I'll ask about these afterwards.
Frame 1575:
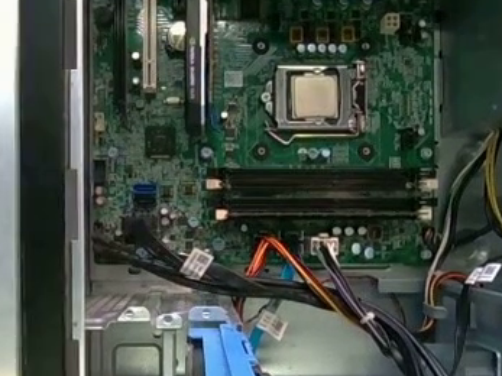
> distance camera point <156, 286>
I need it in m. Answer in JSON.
{"value_m": 0.402}
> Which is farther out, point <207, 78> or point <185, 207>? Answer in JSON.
{"value": "point <185, 207>"}
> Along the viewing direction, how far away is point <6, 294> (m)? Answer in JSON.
{"value_m": 0.404}
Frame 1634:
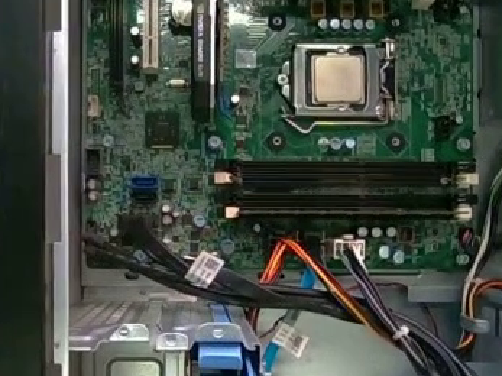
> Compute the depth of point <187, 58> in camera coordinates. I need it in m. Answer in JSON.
{"value_m": 0.360}
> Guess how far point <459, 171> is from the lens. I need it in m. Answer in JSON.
{"value_m": 0.363}
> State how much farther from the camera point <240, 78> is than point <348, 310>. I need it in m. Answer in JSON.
{"value_m": 0.055}
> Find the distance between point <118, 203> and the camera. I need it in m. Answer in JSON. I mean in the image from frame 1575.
{"value_m": 0.397}
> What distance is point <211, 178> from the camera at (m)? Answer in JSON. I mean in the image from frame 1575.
{"value_m": 0.395}
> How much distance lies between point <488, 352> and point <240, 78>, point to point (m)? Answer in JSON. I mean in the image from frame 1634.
{"value_m": 0.219}
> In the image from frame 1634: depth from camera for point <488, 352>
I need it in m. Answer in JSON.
{"value_m": 0.336}
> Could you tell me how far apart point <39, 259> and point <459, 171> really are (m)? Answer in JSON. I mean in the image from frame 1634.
{"value_m": 0.265}
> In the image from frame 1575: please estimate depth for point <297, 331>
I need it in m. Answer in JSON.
{"value_m": 0.424}
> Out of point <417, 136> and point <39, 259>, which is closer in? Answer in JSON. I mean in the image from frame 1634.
{"value": "point <39, 259>"}
